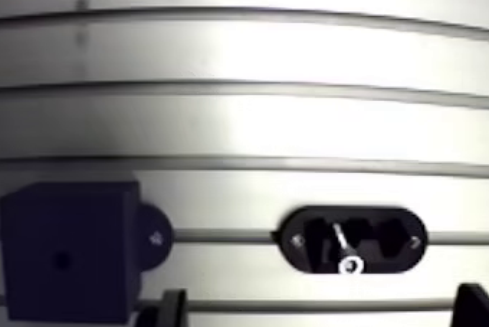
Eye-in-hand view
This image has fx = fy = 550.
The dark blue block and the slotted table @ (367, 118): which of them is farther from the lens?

the slotted table

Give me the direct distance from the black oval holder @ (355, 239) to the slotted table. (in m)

approx. 0.083 meters

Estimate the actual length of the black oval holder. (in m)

approx. 0.107 meters

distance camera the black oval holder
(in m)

approx. 0.342 meters

